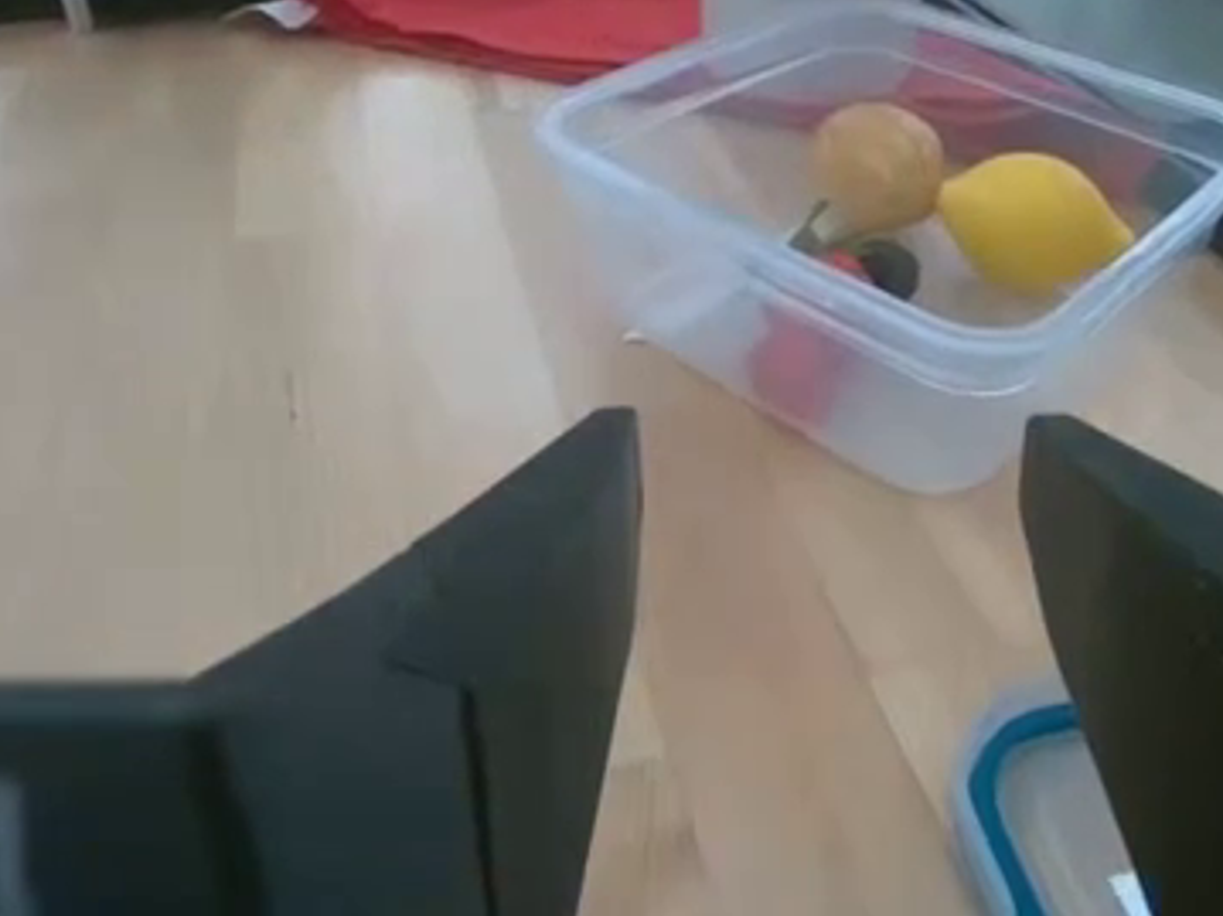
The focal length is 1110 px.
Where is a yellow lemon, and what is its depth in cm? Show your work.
Position in the image: (1033, 219)
Edges: (970, 265), (1088, 177)
Size in pixels = sqrt((1088 - 970)^2 + (265 - 177)^2) = 147 px
Physical size ≈ 4.7 cm
Depth = focal length * physical size / size in pixels = 1110 * 4.7 / 147 = 35.5 cm
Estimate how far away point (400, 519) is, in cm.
28.5
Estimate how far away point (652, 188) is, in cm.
29.1
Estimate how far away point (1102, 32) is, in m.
2.825
